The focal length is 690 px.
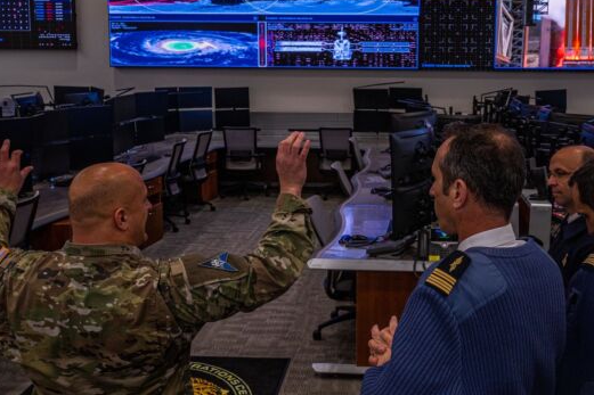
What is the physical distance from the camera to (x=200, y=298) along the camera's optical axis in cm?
159

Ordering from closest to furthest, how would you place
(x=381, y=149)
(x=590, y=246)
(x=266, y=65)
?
1. (x=590, y=246)
2. (x=381, y=149)
3. (x=266, y=65)

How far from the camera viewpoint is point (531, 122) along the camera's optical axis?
496 cm

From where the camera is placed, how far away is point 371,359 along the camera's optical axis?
144cm

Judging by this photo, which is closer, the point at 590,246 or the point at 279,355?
the point at 590,246

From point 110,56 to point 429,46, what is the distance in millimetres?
4380

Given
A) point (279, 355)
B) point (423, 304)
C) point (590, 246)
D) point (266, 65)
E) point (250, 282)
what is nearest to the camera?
point (423, 304)

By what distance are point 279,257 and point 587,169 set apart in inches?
37.6

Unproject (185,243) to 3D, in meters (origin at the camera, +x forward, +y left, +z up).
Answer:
(6.68, 1.04, -0.43)

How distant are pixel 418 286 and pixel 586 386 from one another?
0.66 meters

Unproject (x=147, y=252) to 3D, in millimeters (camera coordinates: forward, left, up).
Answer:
(6369, 1325, -485)

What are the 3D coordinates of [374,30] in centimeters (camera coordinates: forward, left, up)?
(893, -101, 219)

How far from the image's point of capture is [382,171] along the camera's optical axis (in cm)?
621

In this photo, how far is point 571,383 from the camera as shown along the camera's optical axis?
1.64 metres

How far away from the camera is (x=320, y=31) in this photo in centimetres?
905

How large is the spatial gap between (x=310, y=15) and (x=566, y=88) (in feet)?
11.5

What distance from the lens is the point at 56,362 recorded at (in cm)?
166

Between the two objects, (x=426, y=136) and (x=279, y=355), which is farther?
(x=279, y=355)

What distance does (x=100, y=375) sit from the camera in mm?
1658

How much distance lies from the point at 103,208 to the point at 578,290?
118 centimetres

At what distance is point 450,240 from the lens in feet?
12.2

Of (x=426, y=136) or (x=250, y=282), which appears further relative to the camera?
(x=426, y=136)

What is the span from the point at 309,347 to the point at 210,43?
6.01 meters
